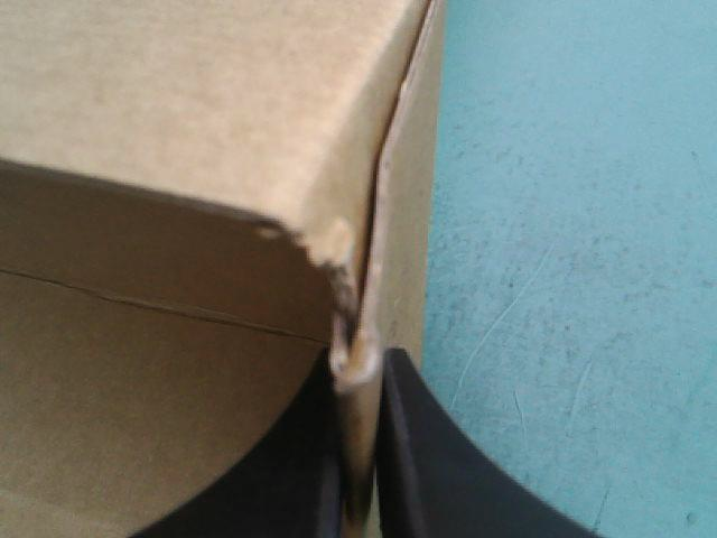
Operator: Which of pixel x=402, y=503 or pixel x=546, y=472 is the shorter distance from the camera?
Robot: Out of pixel x=402, y=503 and pixel x=546, y=472, closest to the camera is pixel x=402, y=503.
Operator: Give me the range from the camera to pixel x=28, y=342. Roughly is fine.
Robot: Seen from the camera, pixel x=28, y=342 lies at a depth of 221mm.
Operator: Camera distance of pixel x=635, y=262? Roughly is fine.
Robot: Along the camera's viewing axis, pixel x=635, y=262 is 266mm out.
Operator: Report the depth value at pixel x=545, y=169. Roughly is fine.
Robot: In camera coordinates, pixel x=545, y=169 has a depth of 293mm.
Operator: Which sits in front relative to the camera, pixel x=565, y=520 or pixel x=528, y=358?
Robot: Of pixel x=565, y=520 and pixel x=528, y=358, the shallower in depth is pixel x=565, y=520.
